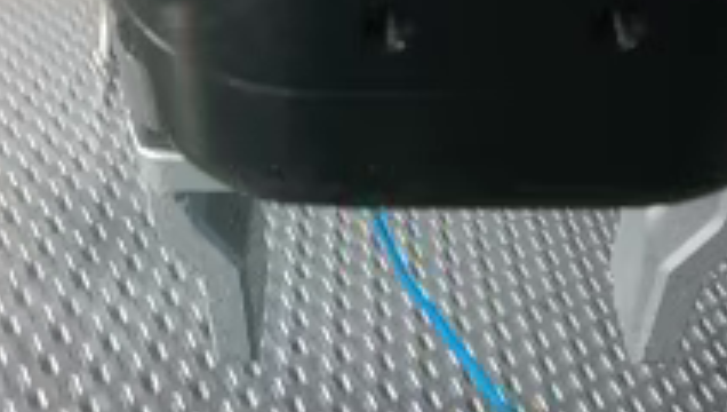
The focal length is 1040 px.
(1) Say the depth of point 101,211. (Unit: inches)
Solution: 20.5 in
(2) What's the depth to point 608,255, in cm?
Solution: 59.7 cm
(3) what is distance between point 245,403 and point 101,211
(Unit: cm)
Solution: 14.6 cm
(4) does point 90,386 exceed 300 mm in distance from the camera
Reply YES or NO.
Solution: YES
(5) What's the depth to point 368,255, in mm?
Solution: 542 mm
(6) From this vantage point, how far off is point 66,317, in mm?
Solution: 445 mm
